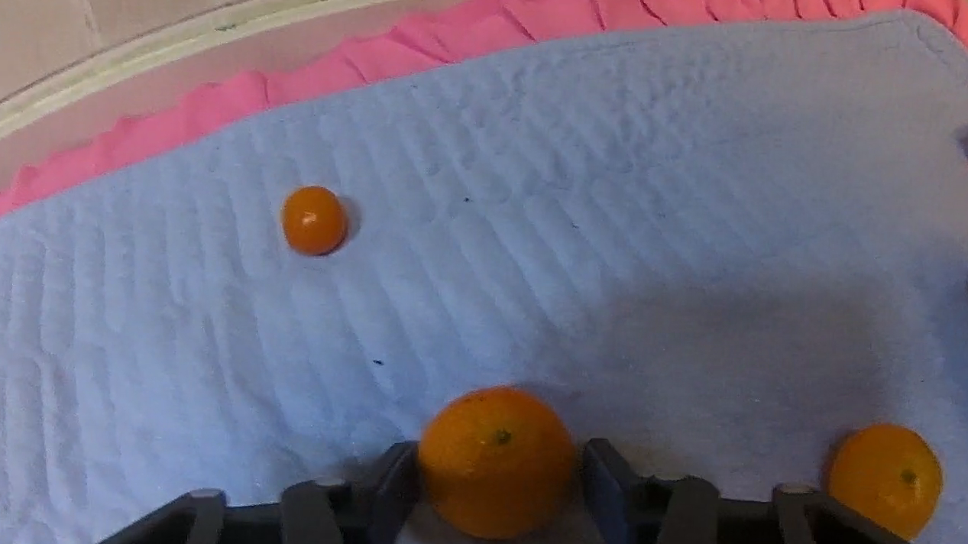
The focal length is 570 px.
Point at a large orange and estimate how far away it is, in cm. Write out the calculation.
Pixel: (497, 458)
Edges: (427, 495), (569, 433)
Size in pixels = √((569 - 427)² + (495 - 433)²) = 155 px
Real size ≈ 4.0 cm
Depth = focal length × real size / size in pixels = 570 × 4.0 / 155 = 14.7 cm
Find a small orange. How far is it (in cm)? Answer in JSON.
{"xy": [315, 220], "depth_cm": 19.5}
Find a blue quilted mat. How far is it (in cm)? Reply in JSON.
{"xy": [574, 181], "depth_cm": 23.4}
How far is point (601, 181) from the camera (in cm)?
23.6
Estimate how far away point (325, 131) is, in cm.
24.3
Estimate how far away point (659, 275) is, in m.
0.210
